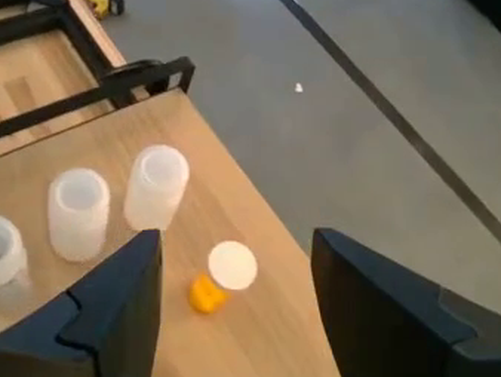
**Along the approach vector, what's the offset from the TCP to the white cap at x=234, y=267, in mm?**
~115 millimeters

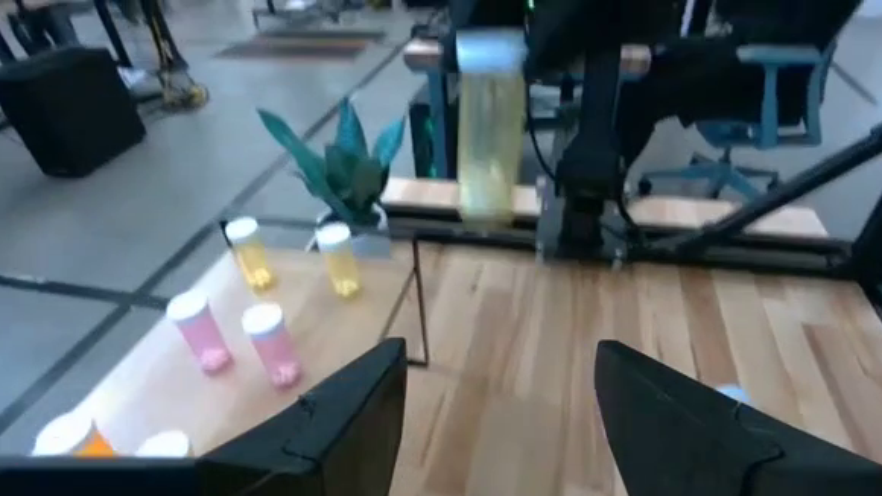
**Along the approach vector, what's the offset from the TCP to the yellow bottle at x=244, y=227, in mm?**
~318 millimeters

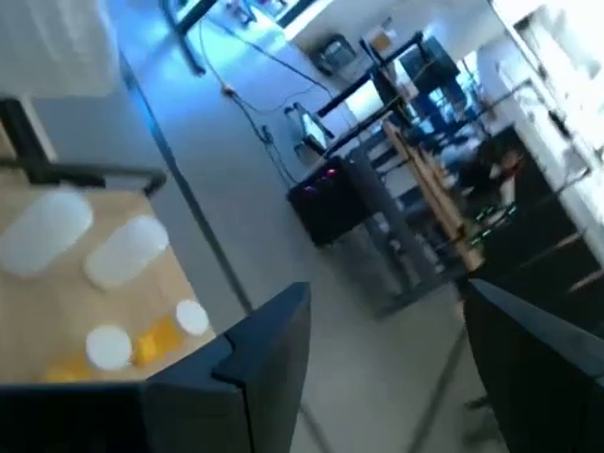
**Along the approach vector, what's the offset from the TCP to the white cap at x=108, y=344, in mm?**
~102 millimeters

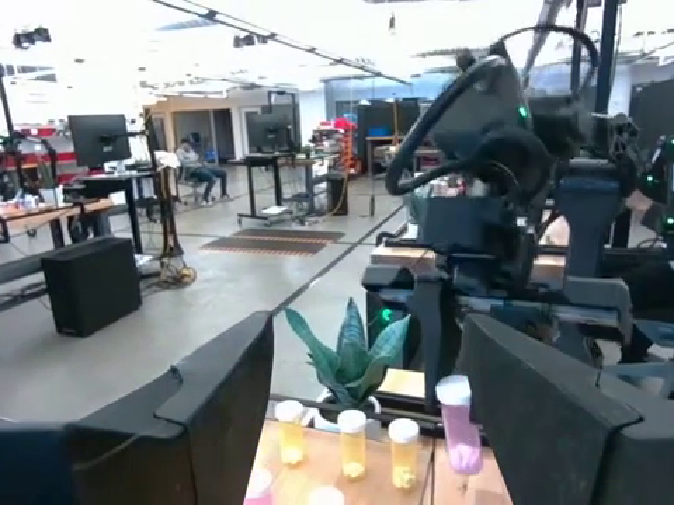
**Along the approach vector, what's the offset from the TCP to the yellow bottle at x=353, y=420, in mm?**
~258 millimeters

